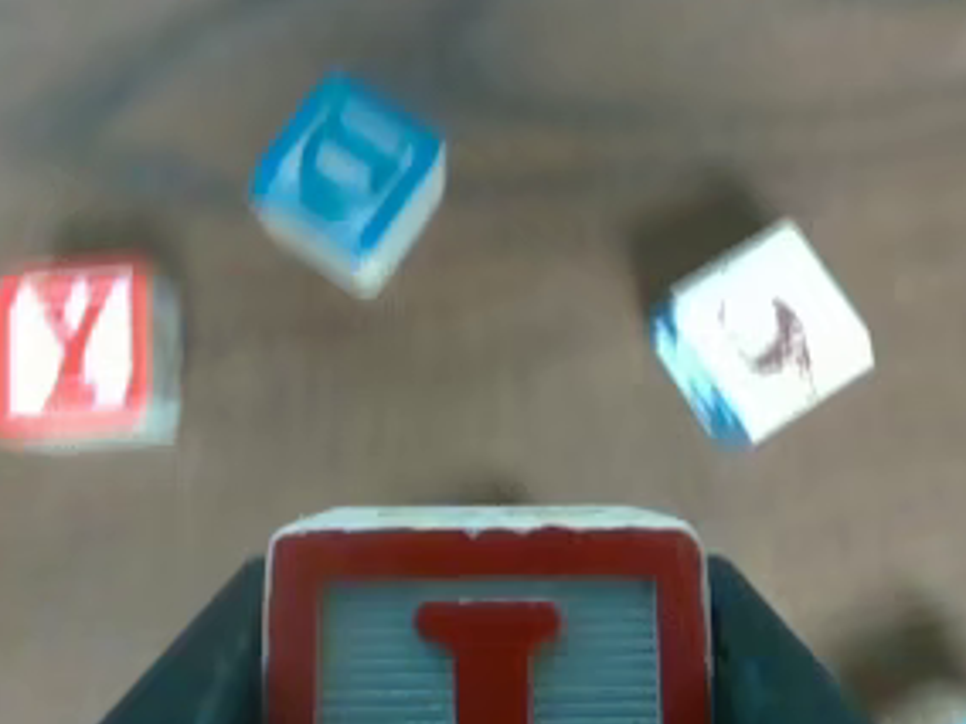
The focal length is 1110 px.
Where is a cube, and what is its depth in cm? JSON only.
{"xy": [756, 324], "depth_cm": 21.8}
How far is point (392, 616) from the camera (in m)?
0.07
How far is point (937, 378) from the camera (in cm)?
24.8
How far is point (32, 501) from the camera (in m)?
0.24
